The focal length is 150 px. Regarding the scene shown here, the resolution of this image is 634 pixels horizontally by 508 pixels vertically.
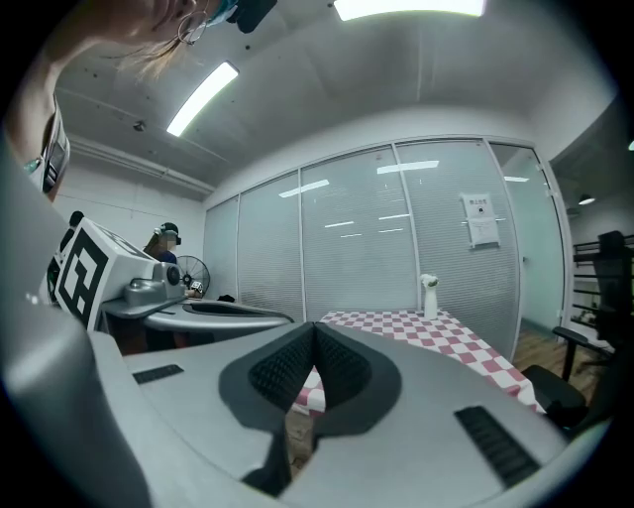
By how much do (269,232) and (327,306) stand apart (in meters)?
1.09

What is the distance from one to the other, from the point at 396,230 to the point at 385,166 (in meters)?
0.67

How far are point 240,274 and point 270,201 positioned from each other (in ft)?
3.54

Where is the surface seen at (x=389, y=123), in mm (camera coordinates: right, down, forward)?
(821, -1438, 1303)

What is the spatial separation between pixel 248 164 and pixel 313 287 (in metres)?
2.21

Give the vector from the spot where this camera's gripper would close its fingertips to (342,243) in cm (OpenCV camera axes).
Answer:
(24.2, -11.2, 131.2)

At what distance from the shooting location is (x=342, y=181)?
1.48m

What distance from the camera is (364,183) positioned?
1385 mm

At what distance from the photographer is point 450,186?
3.418 ft

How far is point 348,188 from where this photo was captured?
144.7 cm

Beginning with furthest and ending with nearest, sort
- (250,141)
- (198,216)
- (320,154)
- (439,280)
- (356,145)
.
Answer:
(198,216) > (250,141) > (320,154) > (356,145) > (439,280)

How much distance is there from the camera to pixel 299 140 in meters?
1.76

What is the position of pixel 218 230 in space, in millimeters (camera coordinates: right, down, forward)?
(-1699, -324, 2272)

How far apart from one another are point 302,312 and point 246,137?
9.991ft

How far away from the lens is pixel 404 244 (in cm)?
119.0

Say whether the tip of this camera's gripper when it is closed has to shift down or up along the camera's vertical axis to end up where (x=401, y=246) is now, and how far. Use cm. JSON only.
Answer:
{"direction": "up", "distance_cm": 8.0}

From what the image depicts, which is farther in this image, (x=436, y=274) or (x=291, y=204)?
(x=291, y=204)

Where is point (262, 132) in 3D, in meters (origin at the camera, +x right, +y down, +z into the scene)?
(-0.963, -2.025, 2.104)

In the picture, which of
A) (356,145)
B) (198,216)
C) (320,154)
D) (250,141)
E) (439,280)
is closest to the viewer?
(439,280)

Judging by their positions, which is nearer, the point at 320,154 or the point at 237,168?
the point at 320,154

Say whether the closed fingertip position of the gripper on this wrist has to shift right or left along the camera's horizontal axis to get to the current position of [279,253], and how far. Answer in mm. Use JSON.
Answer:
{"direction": "left", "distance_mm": 430}

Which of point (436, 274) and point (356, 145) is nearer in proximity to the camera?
point (436, 274)

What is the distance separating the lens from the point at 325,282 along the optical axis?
1443 millimetres

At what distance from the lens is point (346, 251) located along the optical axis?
4.574ft

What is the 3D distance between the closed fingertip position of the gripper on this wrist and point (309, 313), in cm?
149.6

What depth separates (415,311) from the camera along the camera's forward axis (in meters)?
1.06

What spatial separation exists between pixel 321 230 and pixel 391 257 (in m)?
0.72
